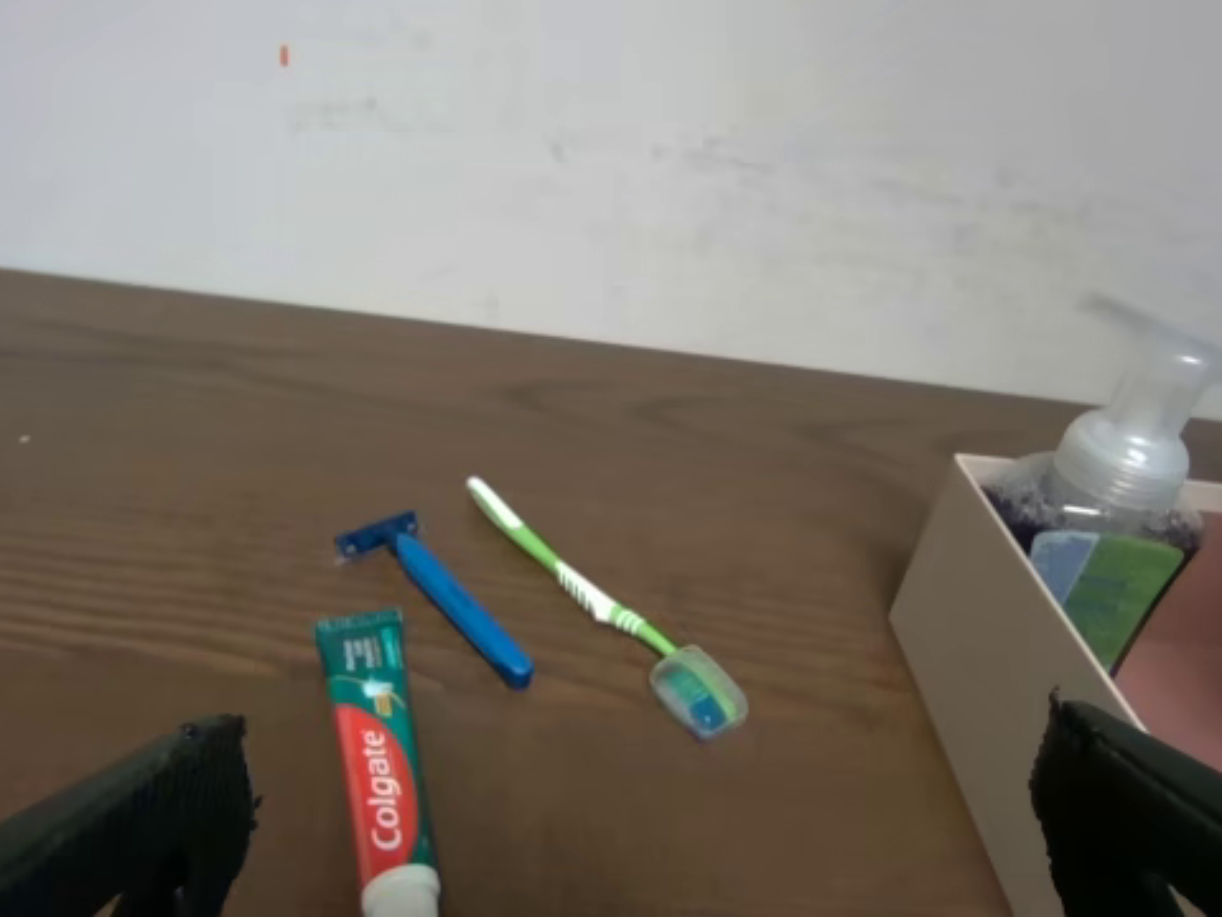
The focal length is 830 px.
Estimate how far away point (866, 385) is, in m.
0.627
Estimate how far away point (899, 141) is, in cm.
55.1
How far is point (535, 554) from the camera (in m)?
0.384
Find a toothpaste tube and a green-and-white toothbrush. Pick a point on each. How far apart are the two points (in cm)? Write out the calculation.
Toothpaste tube: pixel (357, 640), depth ≈ 31.8 cm
Green-and-white toothbrush: pixel (691, 683), depth ≈ 32.0 cm
Difference across the image ≈ 13.0 cm
Depth difference = 32.0 - 31.8 = 0.2 cm
Straight-line distance = sqrt(difference across the image^2 + depth difference^2) = sqrt(13.0^2 + 0.2^2) = 13.0 cm
